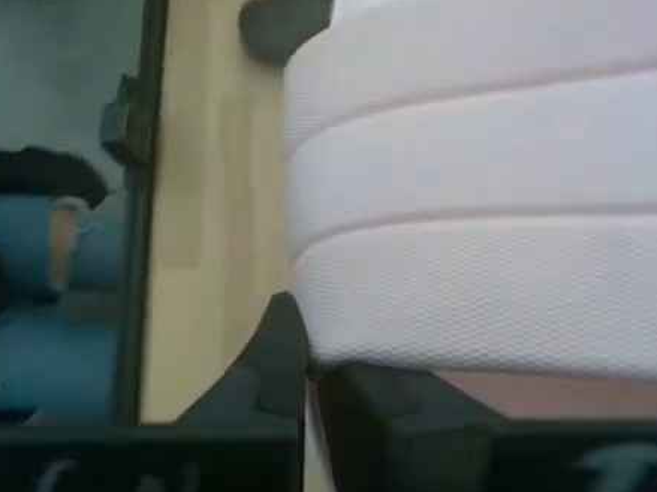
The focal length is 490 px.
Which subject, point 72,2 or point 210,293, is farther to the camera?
point 72,2

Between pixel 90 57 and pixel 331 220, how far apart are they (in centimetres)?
162.8

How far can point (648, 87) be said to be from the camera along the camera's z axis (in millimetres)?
76

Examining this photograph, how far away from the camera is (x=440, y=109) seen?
0.082 m

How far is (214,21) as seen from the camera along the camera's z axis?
1.689ft

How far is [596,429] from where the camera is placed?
39 mm

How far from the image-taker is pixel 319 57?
0.300 ft

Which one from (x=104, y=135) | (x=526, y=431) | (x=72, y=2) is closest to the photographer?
(x=526, y=431)

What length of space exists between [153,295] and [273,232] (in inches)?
4.76

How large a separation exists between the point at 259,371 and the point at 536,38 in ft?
0.215

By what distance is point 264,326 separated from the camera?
8.5 centimetres

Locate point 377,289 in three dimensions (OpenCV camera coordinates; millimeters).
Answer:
(8, 7, 82)

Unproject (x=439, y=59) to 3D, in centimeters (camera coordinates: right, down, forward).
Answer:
(1.8, -3.1, 8.2)

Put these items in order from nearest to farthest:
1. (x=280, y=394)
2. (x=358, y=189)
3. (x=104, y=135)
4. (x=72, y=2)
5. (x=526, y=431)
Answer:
(x=526, y=431) < (x=280, y=394) < (x=358, y=189) < (x=104, y=135) < (x=72, y=2)

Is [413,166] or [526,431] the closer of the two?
[526,431]

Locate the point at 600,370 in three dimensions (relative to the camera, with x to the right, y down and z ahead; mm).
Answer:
(38, 17, 73)

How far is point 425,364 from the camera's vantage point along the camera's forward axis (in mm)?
77

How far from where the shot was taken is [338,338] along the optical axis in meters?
0.083

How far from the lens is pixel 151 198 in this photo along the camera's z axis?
452 mm

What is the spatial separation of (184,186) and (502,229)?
0.414 m
